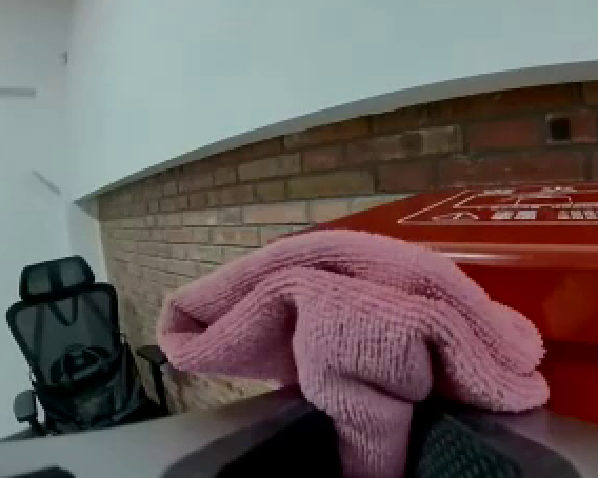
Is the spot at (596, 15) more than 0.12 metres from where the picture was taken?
yes
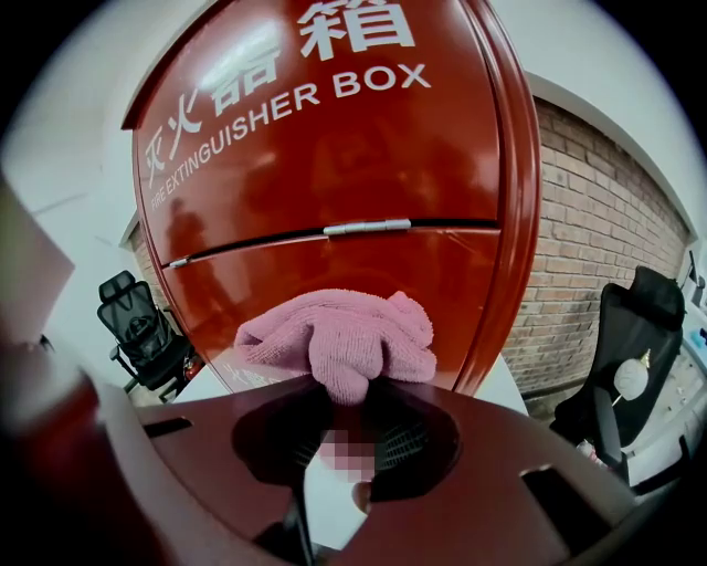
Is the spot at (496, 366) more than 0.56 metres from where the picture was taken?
no
